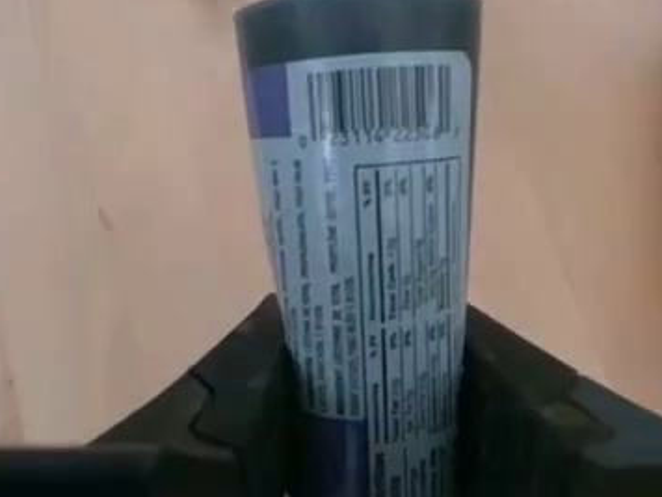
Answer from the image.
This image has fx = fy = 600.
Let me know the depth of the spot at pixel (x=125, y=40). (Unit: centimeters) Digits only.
27.5
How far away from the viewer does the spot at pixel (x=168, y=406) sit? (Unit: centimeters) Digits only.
6.6
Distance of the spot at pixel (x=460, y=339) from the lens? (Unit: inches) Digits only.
3.4
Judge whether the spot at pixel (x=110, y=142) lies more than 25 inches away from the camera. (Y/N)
N
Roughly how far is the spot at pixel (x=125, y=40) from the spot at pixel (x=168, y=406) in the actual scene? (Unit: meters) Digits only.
0.251
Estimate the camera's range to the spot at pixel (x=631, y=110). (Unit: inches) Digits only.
11.4
